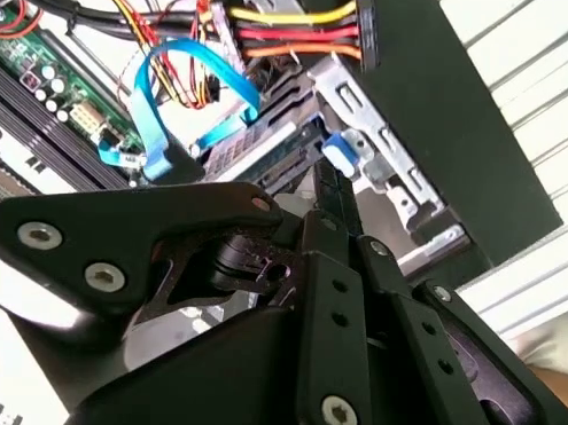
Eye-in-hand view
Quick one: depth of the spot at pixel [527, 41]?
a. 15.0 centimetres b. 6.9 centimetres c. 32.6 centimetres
c.
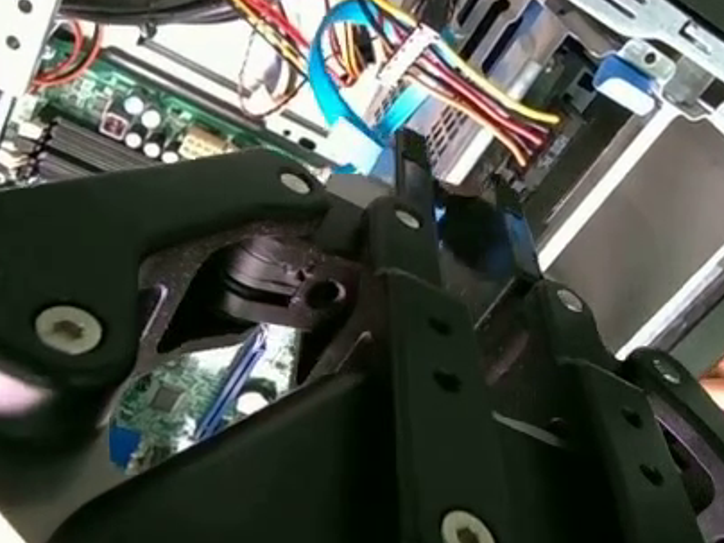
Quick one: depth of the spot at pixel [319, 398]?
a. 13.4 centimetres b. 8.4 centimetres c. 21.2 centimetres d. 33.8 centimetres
b.
